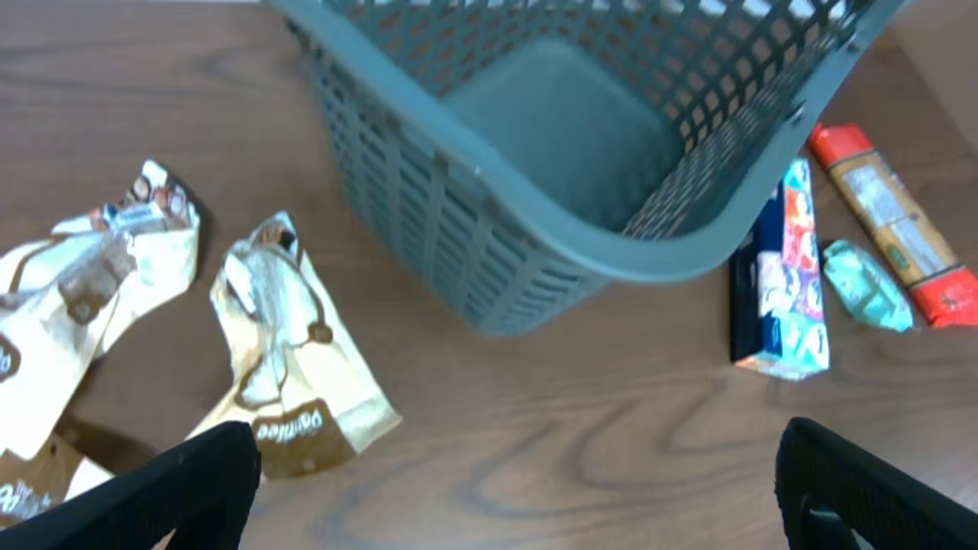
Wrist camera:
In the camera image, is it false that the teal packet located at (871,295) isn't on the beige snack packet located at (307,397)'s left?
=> no
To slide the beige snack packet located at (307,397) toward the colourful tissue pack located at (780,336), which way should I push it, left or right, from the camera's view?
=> right
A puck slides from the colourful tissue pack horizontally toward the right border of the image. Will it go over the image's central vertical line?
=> no
